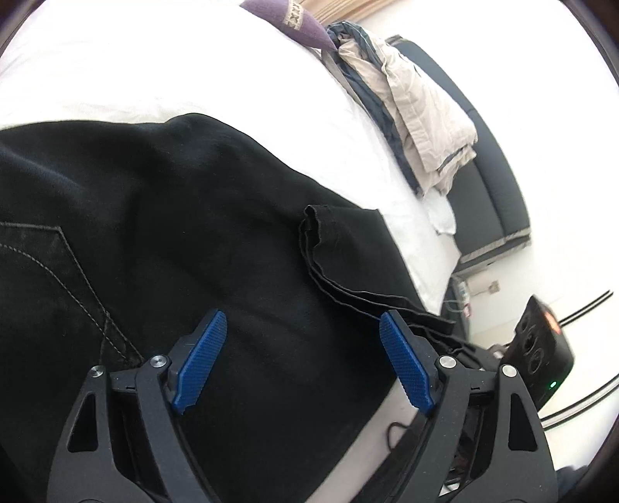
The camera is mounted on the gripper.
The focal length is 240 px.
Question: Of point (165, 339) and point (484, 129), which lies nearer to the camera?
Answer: Point (165, 339).

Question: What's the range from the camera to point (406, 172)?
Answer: Around 985mm.

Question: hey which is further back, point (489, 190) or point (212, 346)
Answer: Point (489, 190).

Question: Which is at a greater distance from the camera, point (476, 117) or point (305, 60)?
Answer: Point (476, 117).

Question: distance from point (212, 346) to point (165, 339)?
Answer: Around 35mm.

